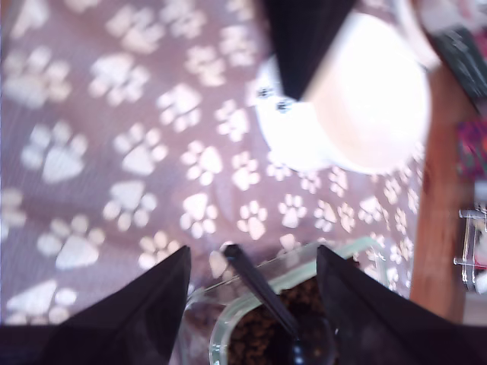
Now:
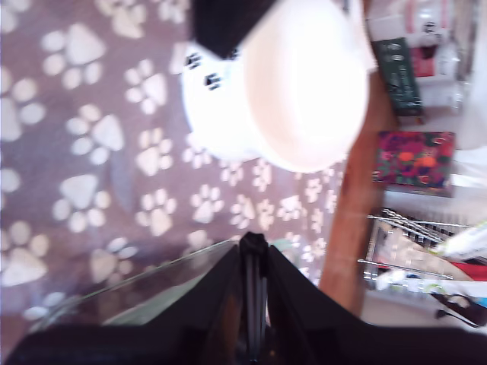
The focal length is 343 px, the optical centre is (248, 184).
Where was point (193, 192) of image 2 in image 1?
[280, 201]
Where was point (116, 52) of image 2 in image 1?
[208, 99]
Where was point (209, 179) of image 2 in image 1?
[291, 188]
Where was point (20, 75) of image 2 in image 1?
[149, 127]
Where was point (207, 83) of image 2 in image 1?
[279, 108]
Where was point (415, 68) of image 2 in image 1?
[482, 56]
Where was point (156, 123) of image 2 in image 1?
[243, 148]
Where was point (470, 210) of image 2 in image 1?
out of view
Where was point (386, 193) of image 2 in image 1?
[475, 188]
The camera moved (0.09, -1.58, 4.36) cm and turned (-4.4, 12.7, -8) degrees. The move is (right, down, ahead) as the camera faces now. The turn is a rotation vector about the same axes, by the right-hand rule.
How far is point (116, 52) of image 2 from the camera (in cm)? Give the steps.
Match in image 1: (208, 99)
Lens distortion: small
Without the rotation = (208, 99) rotated by (4.4, -12.7, 8) degrees = (141, 55)
Parallax in x = 141 - 116 = 25 px
Pixels from centre = 141 - 248 = -107 px
Depth = (focal length * move right - pixels from centre * move ahead) / parallax = (343 * 0.09 - (-107) * 4.36) / 25 = (30.87 - (-466.52)) / 25 = 497.39 / 25 = 19.9 cm
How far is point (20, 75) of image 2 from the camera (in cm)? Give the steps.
Match in image 1: (149, 127)
Lens distortion: small
Without the rotation = (149, 127) rotated by (4.4, -12.7, 8) degrees = (69, 72)
Parallax in x = 69 - 20 = 49 px
Pixels from centre = 69 - 248 = -179 px
Depth = (focal length * move right - pixels from centre * move ahead) / parallax = (343 * 0.09 - (-179) * 4.36) / 49 = (30.87 - (-780.44)) / 49 = 811.31 / 49 = 16.6 cm
